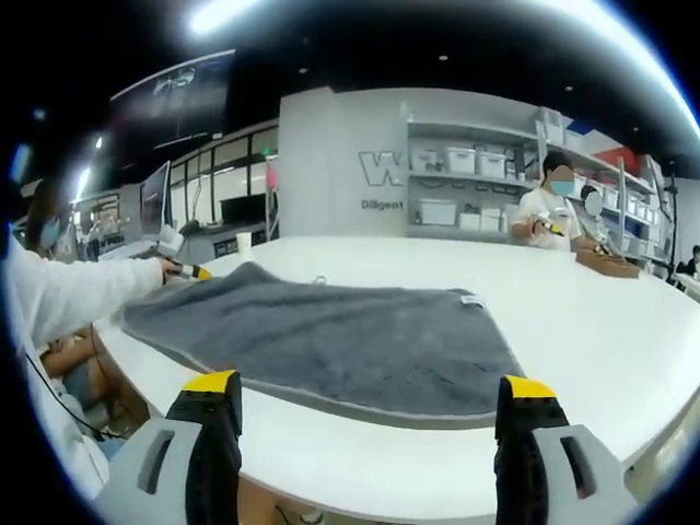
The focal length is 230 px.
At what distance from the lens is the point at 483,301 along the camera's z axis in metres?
0.419

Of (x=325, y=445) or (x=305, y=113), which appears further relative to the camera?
(x=305, y=113)

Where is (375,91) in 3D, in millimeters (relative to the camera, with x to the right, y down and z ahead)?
(209, -2477, 2476)

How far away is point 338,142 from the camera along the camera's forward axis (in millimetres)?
2790

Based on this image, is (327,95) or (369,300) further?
(327,95)

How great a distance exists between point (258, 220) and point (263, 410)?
3.592 metres

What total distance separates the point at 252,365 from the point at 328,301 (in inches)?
8.24

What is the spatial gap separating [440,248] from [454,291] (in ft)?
1.604

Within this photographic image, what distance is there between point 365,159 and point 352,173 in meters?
0.259

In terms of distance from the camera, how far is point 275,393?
0.685 ft

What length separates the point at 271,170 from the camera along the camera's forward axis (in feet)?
10.759

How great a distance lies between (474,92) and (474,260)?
10.153ft

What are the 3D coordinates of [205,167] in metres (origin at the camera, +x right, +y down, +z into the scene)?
(-3.351, -2.229, 3.798)

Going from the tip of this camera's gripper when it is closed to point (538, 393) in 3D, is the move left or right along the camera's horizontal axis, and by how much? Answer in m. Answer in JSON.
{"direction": "right", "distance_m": 0.068}

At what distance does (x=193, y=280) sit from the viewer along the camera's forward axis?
519mm

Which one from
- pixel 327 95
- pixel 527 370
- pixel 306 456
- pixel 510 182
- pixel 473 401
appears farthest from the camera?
pixel 327 95

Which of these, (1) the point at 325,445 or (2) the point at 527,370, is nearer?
(1) the point at 325,445

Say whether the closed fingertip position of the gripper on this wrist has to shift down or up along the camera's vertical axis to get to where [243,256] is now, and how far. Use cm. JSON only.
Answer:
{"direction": "up", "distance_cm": 11.6}

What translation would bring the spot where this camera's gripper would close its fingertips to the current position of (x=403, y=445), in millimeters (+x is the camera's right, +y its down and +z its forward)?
(25, 92, 24)

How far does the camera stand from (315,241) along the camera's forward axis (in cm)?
113.5

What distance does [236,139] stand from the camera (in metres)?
3.461

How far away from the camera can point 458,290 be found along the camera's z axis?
0.476m

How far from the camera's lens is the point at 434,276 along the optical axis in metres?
0.582

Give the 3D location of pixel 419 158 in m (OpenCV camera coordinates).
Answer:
(0.652, -1.252, 2.287)

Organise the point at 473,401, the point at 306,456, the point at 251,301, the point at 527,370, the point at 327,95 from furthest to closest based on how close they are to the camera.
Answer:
the point at 327,95 → the point at 251,301 → the point at 527,370 → the point at 473,401 → the point at 306,456

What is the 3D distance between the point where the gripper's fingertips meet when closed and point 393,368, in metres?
0.135

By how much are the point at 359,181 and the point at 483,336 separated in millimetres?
2874
